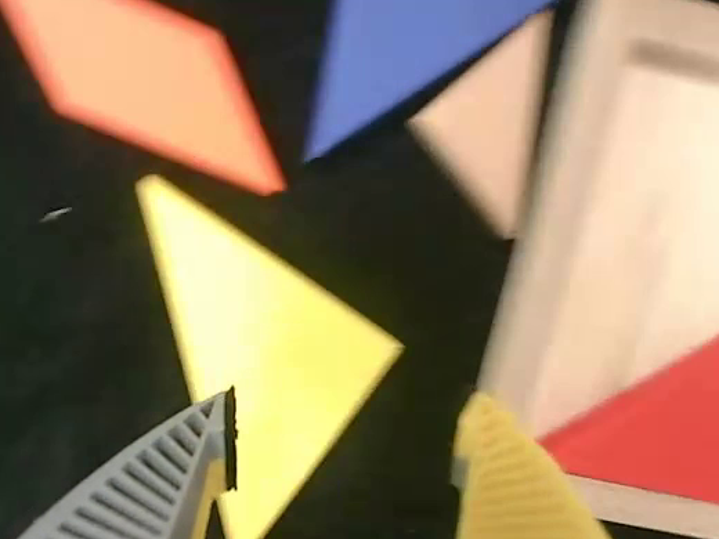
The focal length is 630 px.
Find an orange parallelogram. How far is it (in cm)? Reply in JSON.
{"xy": [123, 64], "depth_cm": 13.4}
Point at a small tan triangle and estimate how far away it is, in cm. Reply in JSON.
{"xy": [480, 122], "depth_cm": 13.7}
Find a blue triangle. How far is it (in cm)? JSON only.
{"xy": [394, 40], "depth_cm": 13.1}
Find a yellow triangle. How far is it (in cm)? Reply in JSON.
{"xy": [259, 329], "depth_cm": 15.0}
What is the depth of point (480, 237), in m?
0.148
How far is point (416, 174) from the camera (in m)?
0.144
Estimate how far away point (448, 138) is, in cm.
13.9
